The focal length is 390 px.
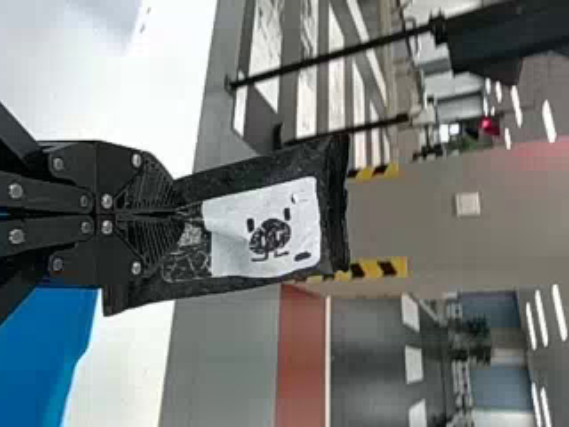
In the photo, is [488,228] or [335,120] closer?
[488,228]

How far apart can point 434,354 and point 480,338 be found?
3204mm

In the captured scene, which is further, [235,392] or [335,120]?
[335,120]

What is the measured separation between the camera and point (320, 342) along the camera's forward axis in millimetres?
2961

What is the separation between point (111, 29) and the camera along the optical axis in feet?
1.63

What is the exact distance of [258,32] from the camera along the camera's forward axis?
2.60 metres

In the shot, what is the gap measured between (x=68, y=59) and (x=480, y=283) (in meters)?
2.52

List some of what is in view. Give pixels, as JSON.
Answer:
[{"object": "black packet", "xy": [267, 230]}]

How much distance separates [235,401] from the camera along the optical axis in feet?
6.23

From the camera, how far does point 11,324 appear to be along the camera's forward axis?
33.7 centimetres

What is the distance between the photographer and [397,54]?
818.1cm

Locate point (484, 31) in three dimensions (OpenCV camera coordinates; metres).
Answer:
(0.909, -0.830, 1.692)

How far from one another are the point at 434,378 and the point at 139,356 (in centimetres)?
1023.9

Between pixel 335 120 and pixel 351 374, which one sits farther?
pixel 335 120

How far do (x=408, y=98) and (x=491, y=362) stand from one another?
860.7 centimetres

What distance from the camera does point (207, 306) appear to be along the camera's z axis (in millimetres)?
1793

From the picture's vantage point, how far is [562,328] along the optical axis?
6672 millimetres

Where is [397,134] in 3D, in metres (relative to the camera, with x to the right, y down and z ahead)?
(2.276, -1.592, 7.641)
